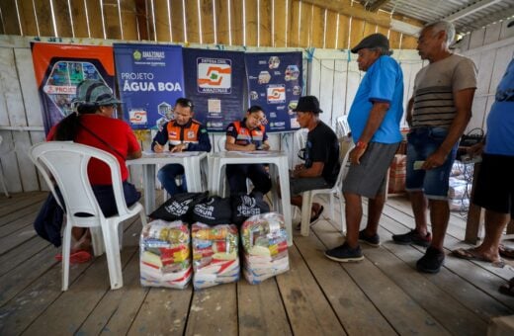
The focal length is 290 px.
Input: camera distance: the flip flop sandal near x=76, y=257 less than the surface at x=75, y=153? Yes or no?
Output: no
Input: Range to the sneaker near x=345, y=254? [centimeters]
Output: The sneaker near x=345, y=254 sits about 205.1 centimeters away.
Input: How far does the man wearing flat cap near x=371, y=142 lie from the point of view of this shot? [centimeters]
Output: That's 193.0 centimeters.
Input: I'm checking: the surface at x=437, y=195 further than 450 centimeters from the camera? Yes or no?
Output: no
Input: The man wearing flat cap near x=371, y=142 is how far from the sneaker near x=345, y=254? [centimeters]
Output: Estimated: 81.1 centimeters.
